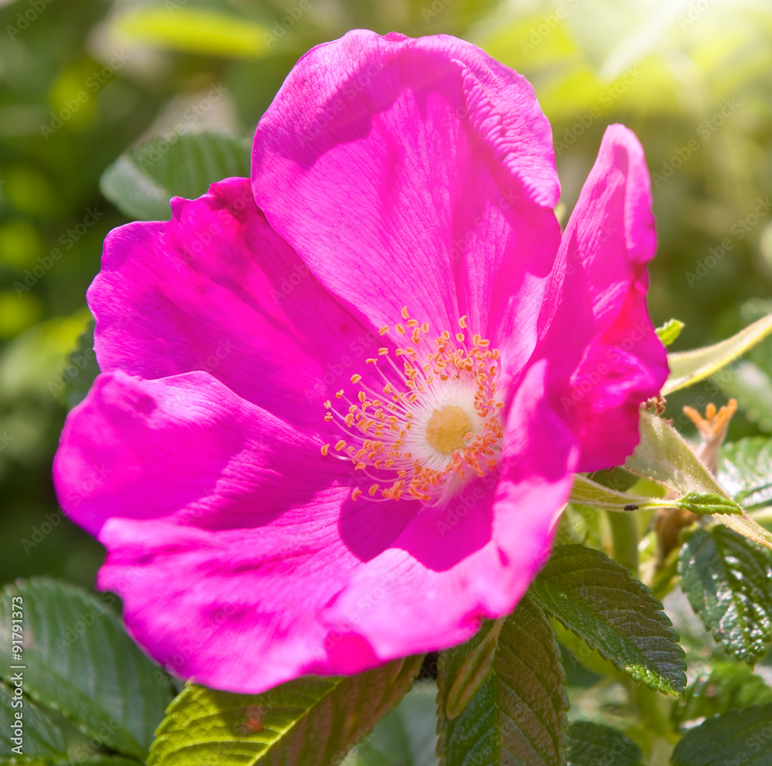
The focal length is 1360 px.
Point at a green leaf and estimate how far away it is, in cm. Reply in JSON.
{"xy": [613, 616], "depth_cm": 16.3}
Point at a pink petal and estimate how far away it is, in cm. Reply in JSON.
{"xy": [290, 535], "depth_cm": 17.5}
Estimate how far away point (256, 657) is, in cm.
15.4
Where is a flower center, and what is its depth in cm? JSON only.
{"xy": [422, 415], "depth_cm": 20.3}
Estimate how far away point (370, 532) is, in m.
0.180
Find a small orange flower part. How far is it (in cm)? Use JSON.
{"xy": [712, 431], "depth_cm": 18.1}
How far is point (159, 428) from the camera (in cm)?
17.4
